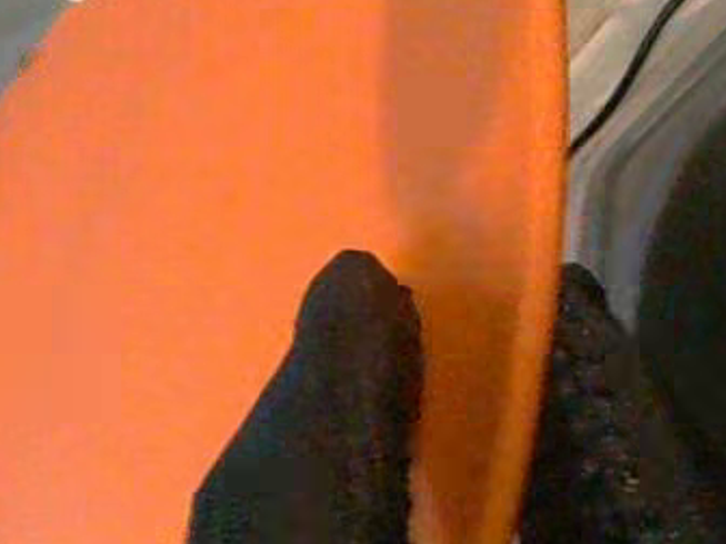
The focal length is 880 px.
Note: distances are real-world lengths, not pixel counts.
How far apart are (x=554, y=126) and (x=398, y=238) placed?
0.032 m

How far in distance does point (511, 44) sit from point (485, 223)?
0.78 inches

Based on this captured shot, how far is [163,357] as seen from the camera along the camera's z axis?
15.7 cm

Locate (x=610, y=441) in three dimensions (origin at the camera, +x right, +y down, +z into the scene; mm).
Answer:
(19, 13, 68)

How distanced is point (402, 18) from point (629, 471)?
0.249ft

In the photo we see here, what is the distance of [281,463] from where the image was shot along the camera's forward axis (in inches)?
2.65

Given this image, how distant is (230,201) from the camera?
0.497 ft

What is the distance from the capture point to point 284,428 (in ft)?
0.230

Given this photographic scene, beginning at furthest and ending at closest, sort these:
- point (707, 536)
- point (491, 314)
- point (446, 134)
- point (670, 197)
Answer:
point (670, 197) → point (446, 134) → point (491, 314) → point (707, 536)

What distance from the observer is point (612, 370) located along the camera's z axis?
0.073 meters

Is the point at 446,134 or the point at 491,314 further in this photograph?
the point at 446,134

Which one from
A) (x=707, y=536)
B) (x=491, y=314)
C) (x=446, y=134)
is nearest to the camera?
(x=707, y=536)

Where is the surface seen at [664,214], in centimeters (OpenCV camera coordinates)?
(13.0, -2.5, 36.8)

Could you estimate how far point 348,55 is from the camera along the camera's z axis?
13.2cm

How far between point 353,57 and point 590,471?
0.269 ft

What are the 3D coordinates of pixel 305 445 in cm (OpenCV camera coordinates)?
(-0.4, 1.3, 6.8)

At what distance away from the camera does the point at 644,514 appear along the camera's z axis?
0.063 meters

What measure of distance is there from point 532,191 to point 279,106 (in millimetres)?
71

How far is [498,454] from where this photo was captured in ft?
0.255

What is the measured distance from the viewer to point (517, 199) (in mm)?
86

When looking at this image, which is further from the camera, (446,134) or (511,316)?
(446,134)
